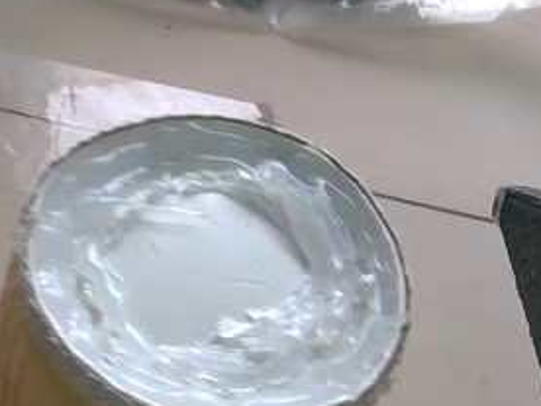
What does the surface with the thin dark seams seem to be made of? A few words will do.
Pale, smooth tiles
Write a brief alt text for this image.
Round open container with a shiny, crinkled lining
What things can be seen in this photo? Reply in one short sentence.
A round, shiny-lined container on a pale tiled surface, a dark object at the right edge, and some shiny clear or silvery material at the top.
checking depth order, the point at (157, 173) or the point at (455, 10) nearer the camera?
the point at (157, 173)
Which is the more faraway one, the point seen at (193, 389) or the point at (245, 99)?
the point at (245, 99)
